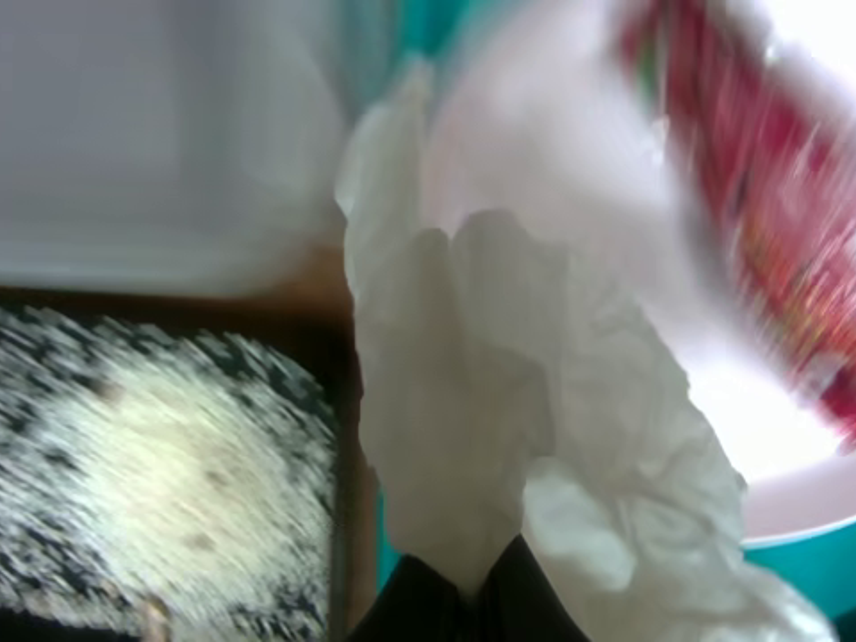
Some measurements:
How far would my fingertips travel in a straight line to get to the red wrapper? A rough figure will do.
139 mm

